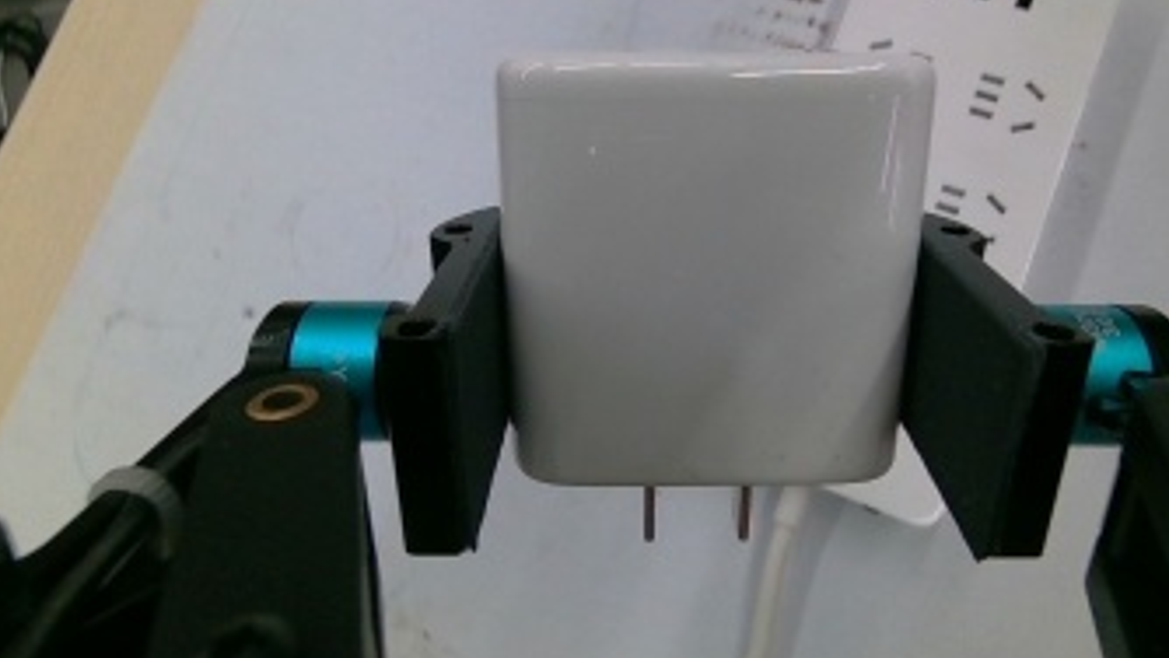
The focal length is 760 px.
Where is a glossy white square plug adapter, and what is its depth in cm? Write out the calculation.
Position in the image: (715, 173)
Opposite edges: (715, 57), (715, 484)
Size in the image = 484 - 57 = 427 px
Real size ≈ 5.2 cm
Distance from the camera = focal length × real size / size in the image = 760 × 5.2 / 427 = 9.3 cm
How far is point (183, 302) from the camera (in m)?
0.328
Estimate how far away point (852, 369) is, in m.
0.091
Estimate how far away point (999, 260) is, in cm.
25.1
